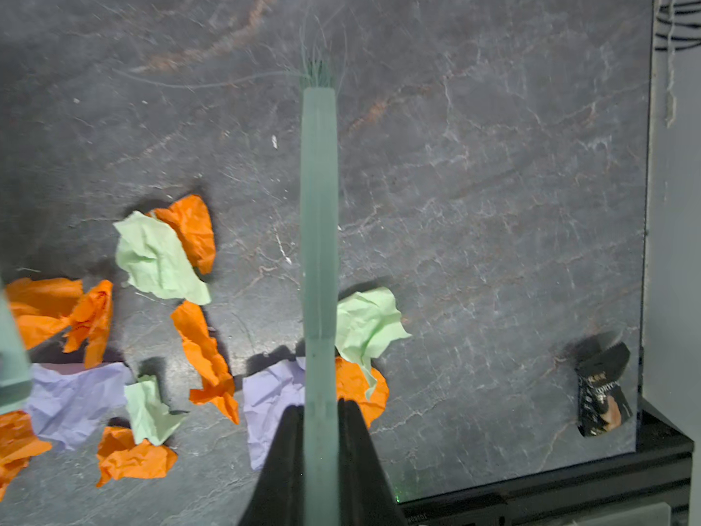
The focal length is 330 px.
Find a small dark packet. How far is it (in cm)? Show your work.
Pixel: (603, 403)
Edges: (602, 352), (606, 431)
Size in pixels = √((606 - 602)² + (431 - 352)²) = 79 px
Physical size ≈ 6.9 cm
Distance from the camera = focal length · physical size / size in pixels = 330 · 6.9 / 79 = 28.8 cm
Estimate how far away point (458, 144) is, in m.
0.273
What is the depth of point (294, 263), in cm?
26.9
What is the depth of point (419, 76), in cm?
26.3
